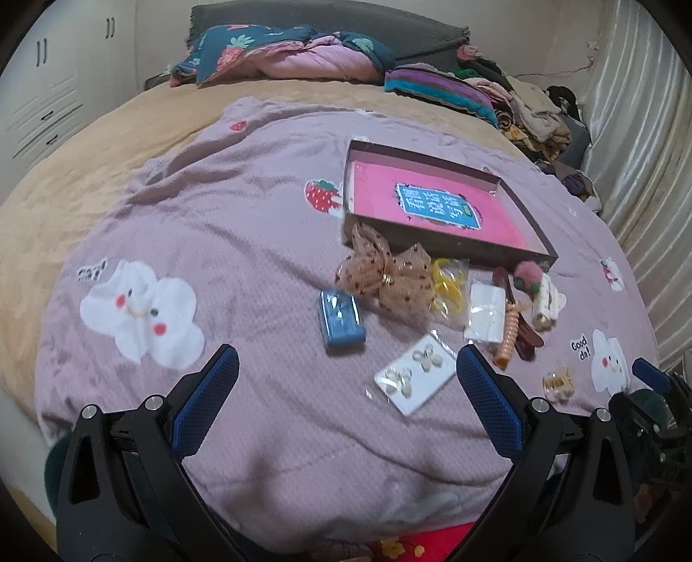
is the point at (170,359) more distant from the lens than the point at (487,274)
no
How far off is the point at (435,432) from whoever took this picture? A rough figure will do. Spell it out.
seventeen centimetres
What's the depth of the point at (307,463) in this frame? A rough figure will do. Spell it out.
fifteen centimetres
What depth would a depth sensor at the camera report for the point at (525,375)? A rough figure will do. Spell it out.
twenty-one centimetres
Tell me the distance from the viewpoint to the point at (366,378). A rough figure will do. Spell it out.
twenty centimetres
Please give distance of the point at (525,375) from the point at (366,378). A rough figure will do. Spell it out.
seventeen centimetres
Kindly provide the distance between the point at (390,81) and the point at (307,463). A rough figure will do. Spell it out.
one hundred thirty-six centimetres
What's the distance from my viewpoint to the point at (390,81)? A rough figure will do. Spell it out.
ninety-nine centimetres
